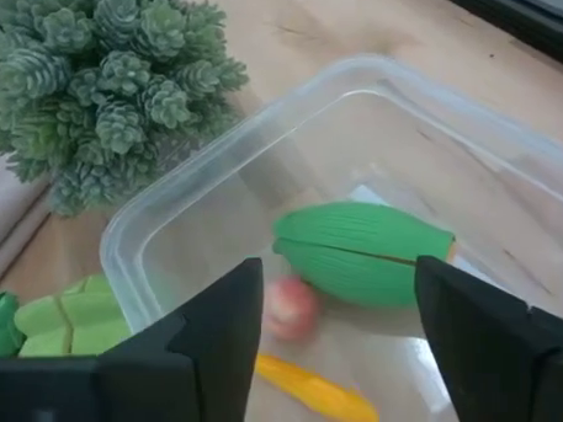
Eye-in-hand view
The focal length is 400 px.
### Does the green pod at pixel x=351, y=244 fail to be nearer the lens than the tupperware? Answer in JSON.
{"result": "no"}

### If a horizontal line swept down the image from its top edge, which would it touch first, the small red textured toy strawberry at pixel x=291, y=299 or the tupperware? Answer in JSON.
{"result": "the tupperware"}

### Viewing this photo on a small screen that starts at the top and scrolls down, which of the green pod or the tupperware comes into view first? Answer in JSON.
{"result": "the tupperware"}

